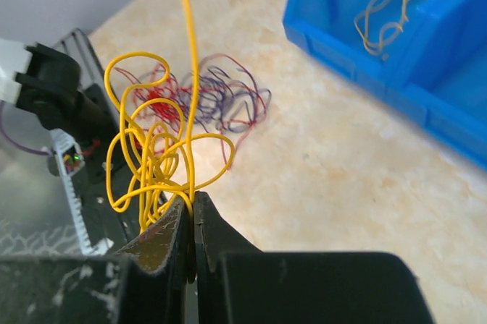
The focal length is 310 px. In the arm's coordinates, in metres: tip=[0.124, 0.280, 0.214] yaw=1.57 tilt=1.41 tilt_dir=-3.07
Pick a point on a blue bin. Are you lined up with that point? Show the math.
Blue bin: at (438, 76)
Where the gripper would land if lowered straight down: (276, 268)
Error right in the image ≈ 0.185 m
Error up in the image ≈ 0.163 m
Image right, in the arm's axes = (cos(yaw), sin(yaw)) = (cos(1.57), sin(1.57)) = (0.001, 1.000)
Image up, in the arm's axes = (-sin(yaw), cos(yaw)) = (-1.000, 0.001)
Move = error right × image right + error up × image up = 0.185 × (0.001, 1.000) + 0.163 × (-1.000, 0.001) = (-0.163, 0.185) m
Target = tip + move = (0.124, 0.280) + (-0.163, 0.185) = (-0.039, 0.465) m
Distance to move = √((-0.163)² + 0.185²) = 0.247 m
Lined up (within 0.02 m)? 0.247 ≥ 0.02, so no
